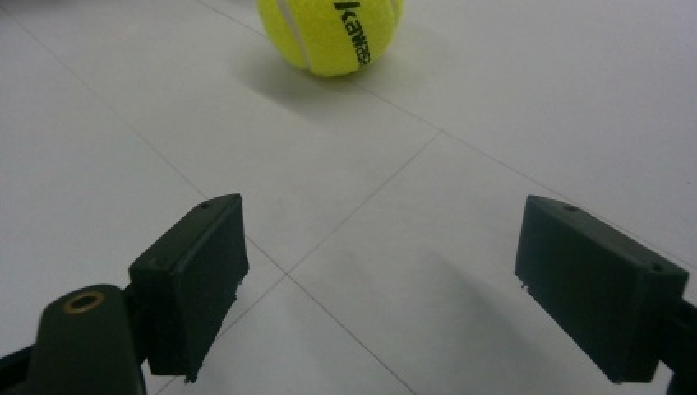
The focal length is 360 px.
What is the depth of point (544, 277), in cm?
8.3
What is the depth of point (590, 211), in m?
0.134
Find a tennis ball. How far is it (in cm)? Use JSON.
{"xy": [329, 35], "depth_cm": 14.7}
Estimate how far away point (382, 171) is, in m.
0.147
